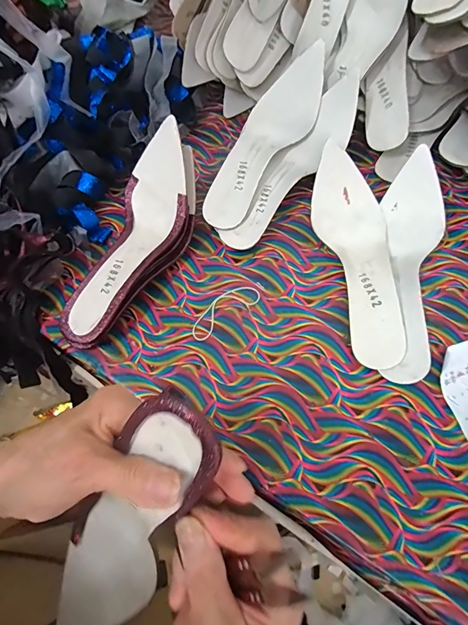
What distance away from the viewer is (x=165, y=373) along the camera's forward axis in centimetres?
37.4

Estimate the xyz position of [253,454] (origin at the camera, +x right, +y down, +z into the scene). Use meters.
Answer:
(0.019, 0.137, 0.339)

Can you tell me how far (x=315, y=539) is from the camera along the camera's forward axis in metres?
0.362

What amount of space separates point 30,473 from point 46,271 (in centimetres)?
28.7

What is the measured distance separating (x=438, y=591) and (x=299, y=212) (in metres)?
0.412

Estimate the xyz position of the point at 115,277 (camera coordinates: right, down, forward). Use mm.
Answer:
(-130, -38, 383)

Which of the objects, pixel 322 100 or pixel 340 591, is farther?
pixel 340 591

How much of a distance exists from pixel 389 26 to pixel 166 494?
1.928 ft

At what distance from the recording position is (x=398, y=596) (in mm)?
354

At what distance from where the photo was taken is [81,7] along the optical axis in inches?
24.72

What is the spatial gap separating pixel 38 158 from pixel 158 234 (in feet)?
0.639

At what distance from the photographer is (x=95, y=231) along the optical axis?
44.3cm

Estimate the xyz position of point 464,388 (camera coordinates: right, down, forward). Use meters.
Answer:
(0.237, 0.078, 0.362)

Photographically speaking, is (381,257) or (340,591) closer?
(381,257)

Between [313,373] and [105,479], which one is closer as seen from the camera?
[105,479]

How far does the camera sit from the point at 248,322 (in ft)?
1.305

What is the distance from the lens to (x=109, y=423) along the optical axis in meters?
0.205

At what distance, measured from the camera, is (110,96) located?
1.511 ft

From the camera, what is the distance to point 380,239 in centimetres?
41.3

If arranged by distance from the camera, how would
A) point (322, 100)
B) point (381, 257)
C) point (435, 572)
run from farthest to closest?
point (322, 100) → point (381, 257) → point (435, 572)

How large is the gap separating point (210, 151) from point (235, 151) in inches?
3.14

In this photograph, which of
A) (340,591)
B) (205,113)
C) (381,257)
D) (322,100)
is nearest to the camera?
(381,257)

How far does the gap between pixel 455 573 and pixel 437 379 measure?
16.5 centimetres
